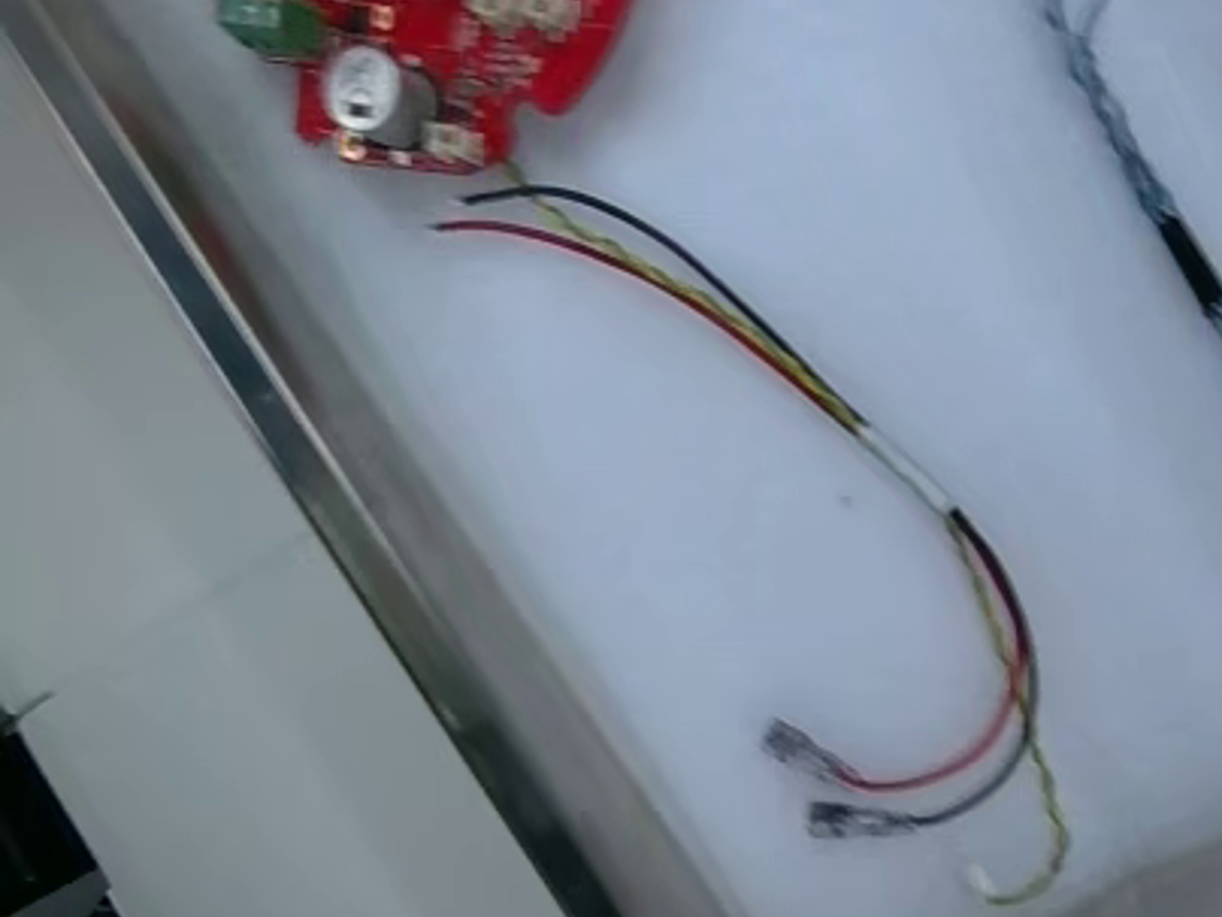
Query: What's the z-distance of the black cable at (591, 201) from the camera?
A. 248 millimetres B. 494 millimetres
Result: A.
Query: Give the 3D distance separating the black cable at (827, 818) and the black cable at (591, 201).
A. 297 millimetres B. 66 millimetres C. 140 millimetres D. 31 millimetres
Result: C.
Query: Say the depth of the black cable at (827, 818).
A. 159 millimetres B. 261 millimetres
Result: B.
